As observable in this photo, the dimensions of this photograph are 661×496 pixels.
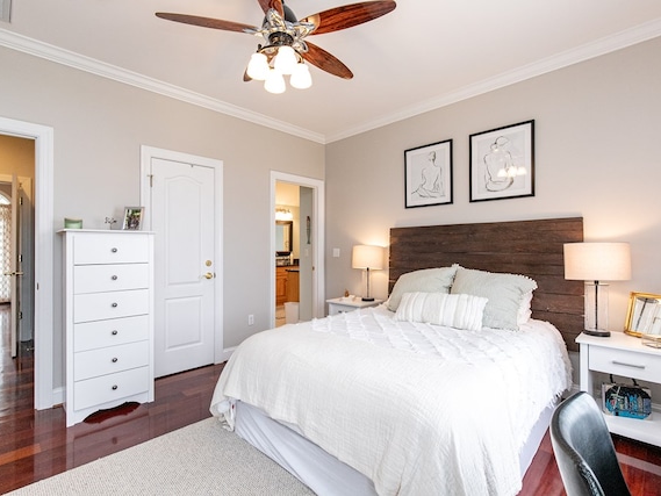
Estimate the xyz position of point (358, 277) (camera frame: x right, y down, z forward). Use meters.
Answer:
(0.34, 0.36, 4.30)

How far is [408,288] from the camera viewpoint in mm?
3000

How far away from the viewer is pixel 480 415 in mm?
1305

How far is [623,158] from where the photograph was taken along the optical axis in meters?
2.53

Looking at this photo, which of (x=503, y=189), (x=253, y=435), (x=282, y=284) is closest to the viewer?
(x=253, y=435)

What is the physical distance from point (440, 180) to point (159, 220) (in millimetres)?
2750

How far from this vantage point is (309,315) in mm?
5060

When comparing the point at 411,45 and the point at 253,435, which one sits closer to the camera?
the point at 253,435

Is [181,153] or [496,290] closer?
[496,290]

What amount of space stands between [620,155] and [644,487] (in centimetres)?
209

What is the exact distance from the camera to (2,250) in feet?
25.0

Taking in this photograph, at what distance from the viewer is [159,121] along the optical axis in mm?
3243

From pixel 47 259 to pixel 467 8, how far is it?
3.44 m

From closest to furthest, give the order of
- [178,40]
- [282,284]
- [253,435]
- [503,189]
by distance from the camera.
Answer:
[253,435] → [178,40] → [503,189] → [282,284]

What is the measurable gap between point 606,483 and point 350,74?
2.38 m

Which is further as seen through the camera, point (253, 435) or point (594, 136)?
point (594, 136)

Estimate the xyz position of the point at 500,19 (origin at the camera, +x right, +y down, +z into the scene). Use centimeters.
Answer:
(112, -151, 232)

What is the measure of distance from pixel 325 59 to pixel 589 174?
2.15 metres

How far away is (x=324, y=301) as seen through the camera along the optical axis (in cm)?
464

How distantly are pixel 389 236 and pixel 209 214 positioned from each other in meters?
1.95

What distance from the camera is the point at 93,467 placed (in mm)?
1919

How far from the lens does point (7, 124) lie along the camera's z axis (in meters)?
2.48

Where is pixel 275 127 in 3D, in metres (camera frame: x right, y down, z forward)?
(-0.65, -1.43, 4.14)
